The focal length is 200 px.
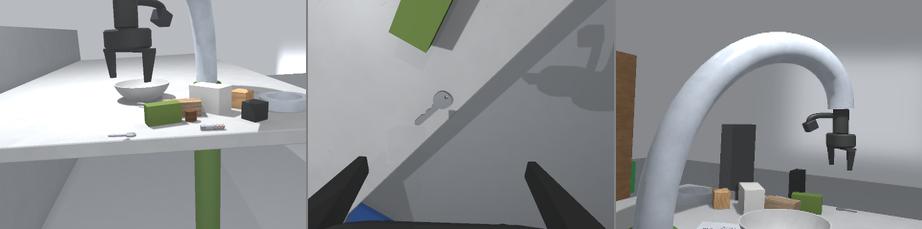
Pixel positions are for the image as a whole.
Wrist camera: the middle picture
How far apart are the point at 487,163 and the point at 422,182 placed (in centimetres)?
39.7

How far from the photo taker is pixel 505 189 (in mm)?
1204

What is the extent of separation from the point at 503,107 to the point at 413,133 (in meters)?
0.779

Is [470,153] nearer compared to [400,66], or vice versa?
[400,66]

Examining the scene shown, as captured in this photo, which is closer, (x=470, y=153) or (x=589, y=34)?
(x=589, y=34)

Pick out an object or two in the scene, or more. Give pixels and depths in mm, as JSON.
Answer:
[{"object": "key", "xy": [436, 104], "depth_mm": 208}]

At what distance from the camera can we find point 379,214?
125.3 cm

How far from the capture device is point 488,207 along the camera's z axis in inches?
50.01

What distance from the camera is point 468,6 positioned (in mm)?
171

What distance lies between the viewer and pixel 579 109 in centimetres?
98.0

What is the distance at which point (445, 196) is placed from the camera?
3.997 feet

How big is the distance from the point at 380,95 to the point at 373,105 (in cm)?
1.5

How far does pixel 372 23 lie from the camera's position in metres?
0.173

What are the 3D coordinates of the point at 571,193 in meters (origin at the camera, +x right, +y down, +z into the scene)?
(0.658, 0.472, 1.234)

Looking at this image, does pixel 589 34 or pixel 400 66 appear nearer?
pixel 400 66

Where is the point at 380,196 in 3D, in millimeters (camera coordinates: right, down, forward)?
(-503, 510, 1199)

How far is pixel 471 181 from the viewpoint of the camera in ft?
3.822

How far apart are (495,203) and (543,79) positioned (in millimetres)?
812
